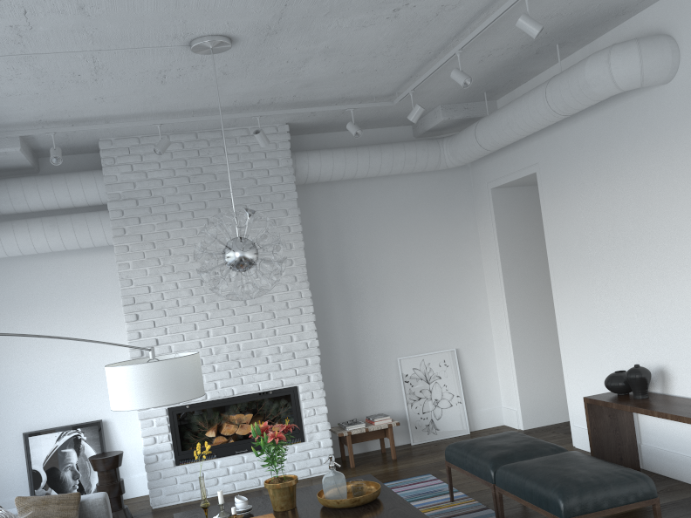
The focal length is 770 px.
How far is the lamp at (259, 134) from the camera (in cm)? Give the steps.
Endpoints: (256, 118), (268, 146)
Actual size: about 24.8 cm
Size in the image = sqrt((268 - 256)^2 + (146 - 118)^2) = 30 px
Distance = focal length * actual size / size in the image = 770 * 24.8 / 30 = 636.5 cm
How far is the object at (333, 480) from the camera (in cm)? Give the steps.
Endpoints: (332, 454), (335, 500)
Actual size: about 27.2 cm
Size in the image = sqrt((335 - 332)^2 + (500 - 454)^2) = 46 px
Distance = focal length * actual size / size in the image = 770 * 27.2 / 46 = 455.3 cm
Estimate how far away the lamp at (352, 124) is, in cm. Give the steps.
Endpoints: (349, 110), (360, 136)
Actual size: about 24.1 cm
Size in the image = sqrt((360 - 349)^2 + (136 - 110)^2) = 28 px
Distance = focal length * actual size / size in the image = 770 * 24.1 / 28 = 662.8 cm
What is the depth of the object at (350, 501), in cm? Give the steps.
Endpoints: (318, 500), (381, 489)
Actual size: about 38.1 cm
Size in the image = sqrt((381 - 318)^2 + (500 - 489)^2) = 64 px
Distance = focal length * actual size / size in the image = 770 * 38.1 / 64 = 458.4 cm
